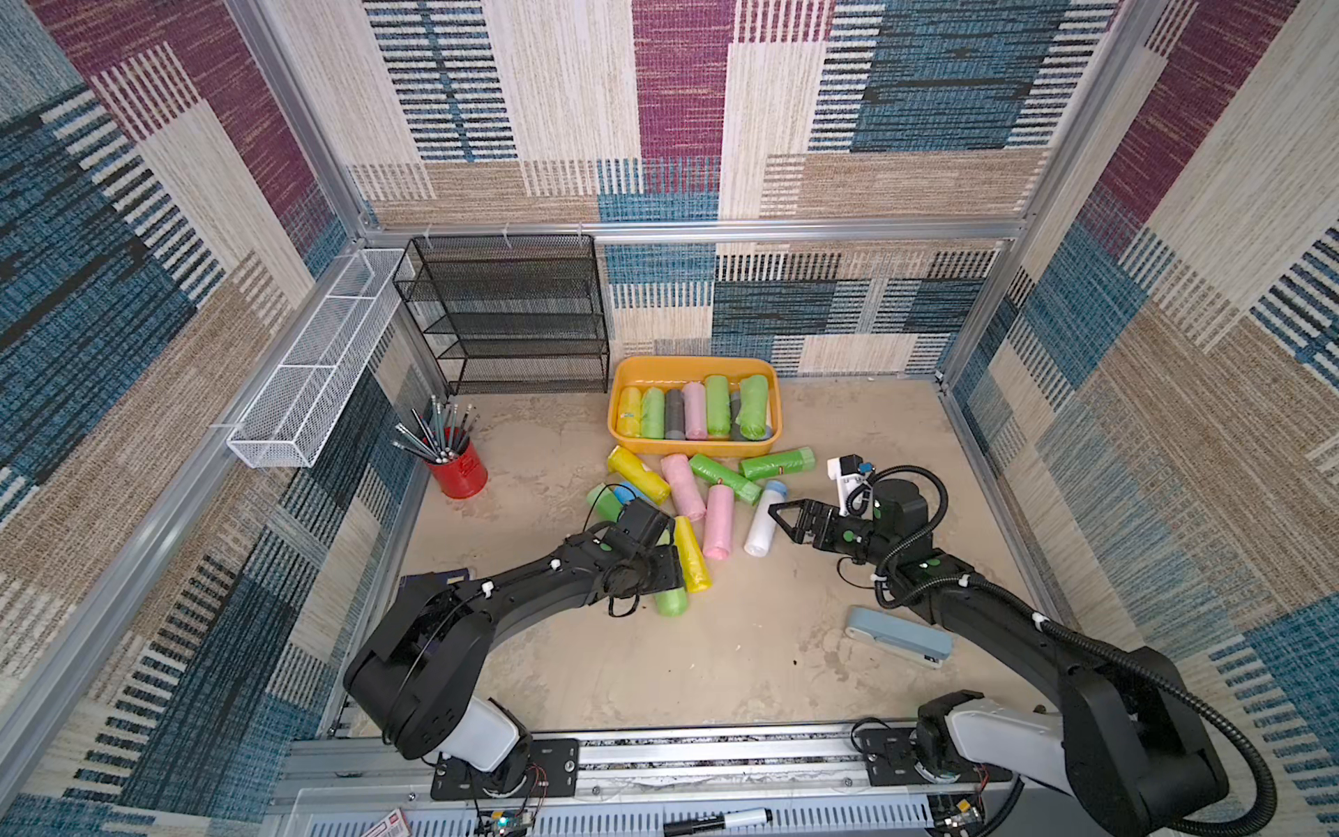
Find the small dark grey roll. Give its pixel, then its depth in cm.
(674, 400), 114.4 cm
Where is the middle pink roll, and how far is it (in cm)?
(720, 499), 99.4 cm
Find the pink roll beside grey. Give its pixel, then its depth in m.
(694, 391), 1.144 m
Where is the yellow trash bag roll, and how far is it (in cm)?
(630, 406), 113.0 cm
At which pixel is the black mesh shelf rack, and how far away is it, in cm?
(499, 313), 111.4 cm
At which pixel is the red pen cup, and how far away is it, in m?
(464, 477), 1.081 m
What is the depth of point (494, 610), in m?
0.486
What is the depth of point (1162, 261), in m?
0.709
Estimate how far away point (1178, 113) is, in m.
0.685
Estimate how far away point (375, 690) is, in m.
0.445
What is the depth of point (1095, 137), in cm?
82.3
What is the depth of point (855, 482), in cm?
78.2
